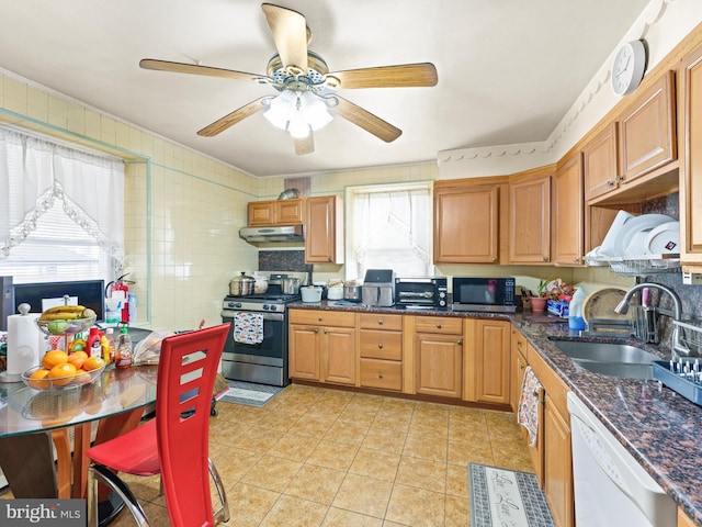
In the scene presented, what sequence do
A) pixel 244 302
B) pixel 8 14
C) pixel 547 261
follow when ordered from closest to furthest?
pixel 8 14
pixel 547 261
pixel 244 302

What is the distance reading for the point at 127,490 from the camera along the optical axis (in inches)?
48.4

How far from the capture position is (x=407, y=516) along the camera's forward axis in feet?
5.57

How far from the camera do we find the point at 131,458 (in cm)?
131

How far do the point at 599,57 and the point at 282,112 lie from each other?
1707 mm

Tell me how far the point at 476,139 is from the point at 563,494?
8.61 ft

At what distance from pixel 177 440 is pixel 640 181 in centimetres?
217

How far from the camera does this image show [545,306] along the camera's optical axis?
2930 millimetres

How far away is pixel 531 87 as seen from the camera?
207cm

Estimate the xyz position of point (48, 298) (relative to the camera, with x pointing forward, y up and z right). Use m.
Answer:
(1.91, -0.20, -1.75)

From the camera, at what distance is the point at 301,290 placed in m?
3.72

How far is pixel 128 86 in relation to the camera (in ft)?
6.81

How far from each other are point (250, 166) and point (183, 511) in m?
3.32

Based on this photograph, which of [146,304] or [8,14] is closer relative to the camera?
[8,14]

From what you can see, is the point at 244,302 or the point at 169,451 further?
the point at 244,302

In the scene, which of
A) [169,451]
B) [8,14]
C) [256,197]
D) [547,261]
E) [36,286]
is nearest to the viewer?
[169,451]

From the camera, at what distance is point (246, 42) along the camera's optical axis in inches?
64.8

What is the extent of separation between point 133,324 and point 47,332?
1417mm

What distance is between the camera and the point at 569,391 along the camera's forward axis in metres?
1.29

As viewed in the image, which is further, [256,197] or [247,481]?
[256,197]

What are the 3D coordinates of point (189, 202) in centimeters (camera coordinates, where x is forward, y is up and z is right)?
(321, 60, -158)

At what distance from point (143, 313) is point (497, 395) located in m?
3.09

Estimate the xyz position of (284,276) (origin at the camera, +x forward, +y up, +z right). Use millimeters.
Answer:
(4113, -158, -830)
